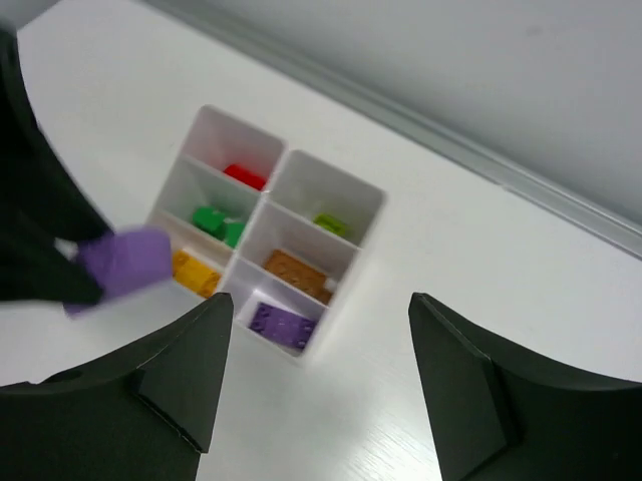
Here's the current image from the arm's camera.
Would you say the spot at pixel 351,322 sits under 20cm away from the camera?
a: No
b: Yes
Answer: a
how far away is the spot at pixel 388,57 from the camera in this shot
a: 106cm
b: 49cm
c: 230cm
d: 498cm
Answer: b
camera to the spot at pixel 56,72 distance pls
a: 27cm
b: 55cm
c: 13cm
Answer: b
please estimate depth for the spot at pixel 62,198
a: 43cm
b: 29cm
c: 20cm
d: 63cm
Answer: c
